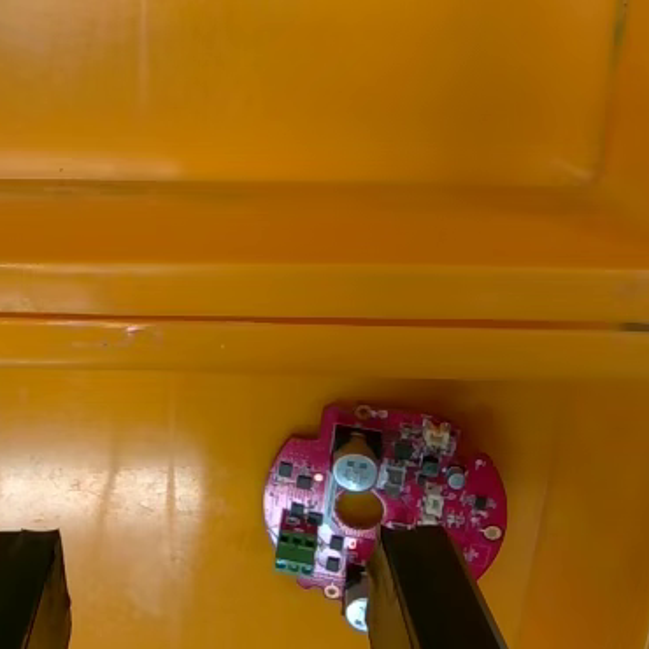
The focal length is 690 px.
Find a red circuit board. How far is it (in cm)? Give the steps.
Location: (420, 470)
Endpoints: (265, 510), (498, 477)
Size in the image = sqrt((498 - 265)^2 + (510 - 477)^2) = 235 px
Physical size: about 8.8 cm
Distance = focal length * physical size / size in the image = 690 * 8.8 / 235 = 25.8 cm
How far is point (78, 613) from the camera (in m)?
0.291
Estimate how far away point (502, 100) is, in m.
0.225
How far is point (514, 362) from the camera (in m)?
0.182
